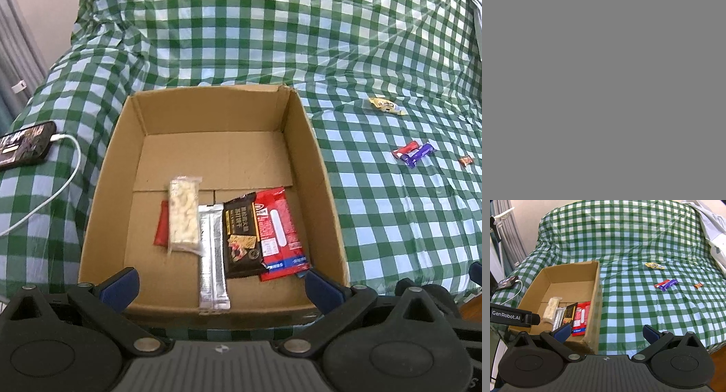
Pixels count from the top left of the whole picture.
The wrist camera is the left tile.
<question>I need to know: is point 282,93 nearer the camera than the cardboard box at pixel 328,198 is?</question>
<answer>no</answer>
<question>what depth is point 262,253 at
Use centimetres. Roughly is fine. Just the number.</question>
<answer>32</answer>
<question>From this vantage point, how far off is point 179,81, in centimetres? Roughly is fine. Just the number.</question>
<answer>59</answer>
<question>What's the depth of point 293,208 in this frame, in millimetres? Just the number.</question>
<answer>373</answer>
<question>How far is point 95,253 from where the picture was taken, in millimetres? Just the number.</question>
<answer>250</answer>
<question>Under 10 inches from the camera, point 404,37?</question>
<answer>no</answer>
